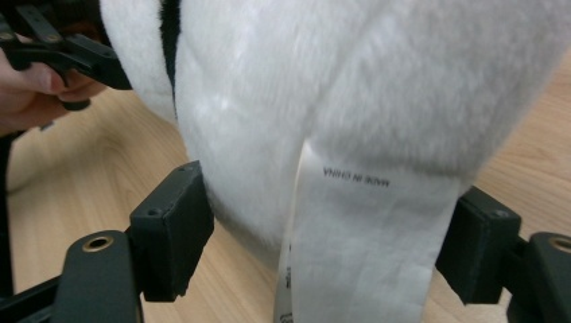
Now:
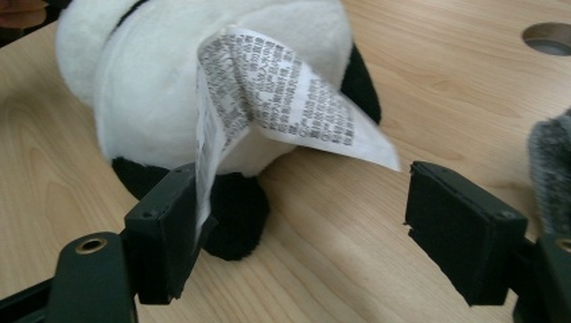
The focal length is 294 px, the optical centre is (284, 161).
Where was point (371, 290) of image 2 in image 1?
out of view
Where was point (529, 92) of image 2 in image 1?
out of view
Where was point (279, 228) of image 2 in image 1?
hidden
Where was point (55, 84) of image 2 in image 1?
[138, 118]
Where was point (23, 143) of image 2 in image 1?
[118, 184]
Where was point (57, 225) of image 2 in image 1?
hidden
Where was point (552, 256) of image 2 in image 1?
on the gripper
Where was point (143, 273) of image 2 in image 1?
on the gripper
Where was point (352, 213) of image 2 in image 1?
hidden
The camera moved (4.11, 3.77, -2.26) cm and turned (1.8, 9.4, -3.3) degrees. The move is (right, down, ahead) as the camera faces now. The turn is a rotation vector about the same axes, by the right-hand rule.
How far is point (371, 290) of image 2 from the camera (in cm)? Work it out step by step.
Same point in image 1: out of view, so can't triangulate
Depth ≈ 16.0 cm
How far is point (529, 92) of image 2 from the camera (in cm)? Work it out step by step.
Same point in image 1: out of view, so can't triangulate
Depth ≈ 22.1 cm
